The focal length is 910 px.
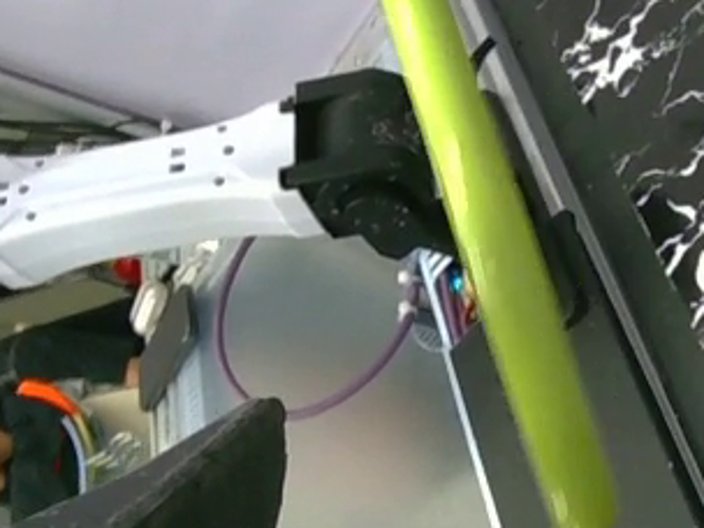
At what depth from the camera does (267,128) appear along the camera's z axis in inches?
19.58

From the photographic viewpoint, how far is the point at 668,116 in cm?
47.8

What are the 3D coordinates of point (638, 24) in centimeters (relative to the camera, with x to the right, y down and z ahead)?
(16.7, -14.1, 51.7)

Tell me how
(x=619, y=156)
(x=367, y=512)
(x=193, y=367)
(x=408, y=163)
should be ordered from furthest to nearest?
(x=193, y=367) → (x=367, y=512) → (x=619, y=156) → (x=408, y=163)

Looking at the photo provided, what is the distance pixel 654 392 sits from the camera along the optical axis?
1.451 ft

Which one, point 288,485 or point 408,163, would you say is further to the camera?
point 288,485

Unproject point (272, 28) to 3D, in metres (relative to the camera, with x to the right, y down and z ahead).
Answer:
(-0.065, -0.201, 0.806)

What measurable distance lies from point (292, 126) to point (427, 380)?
0.658ft

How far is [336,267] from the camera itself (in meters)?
0.74

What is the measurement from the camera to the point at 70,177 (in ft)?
1.73

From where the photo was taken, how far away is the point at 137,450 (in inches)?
51.37

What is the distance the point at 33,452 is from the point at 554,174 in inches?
43.88

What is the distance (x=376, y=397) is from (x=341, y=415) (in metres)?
0.04

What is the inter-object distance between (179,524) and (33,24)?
2.426 ft

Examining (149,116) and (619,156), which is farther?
(149,116)

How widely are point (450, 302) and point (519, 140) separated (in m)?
0.12

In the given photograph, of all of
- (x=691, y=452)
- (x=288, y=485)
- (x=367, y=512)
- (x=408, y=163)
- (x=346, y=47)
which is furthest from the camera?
(x=346, y=47)

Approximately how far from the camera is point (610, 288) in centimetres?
48.3

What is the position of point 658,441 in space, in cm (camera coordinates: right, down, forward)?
(15.0, 8.7, 42.5)

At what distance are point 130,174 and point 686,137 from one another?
0.30 m

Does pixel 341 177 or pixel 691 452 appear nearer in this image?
pixel 691 452

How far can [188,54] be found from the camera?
81.3 centimetres

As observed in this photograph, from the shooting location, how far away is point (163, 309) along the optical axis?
39.79 inches
